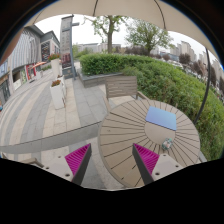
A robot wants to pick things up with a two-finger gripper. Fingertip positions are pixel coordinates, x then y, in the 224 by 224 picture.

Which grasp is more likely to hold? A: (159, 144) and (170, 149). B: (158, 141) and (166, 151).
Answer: A

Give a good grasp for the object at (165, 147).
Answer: [[162, 140], [171, 147]]

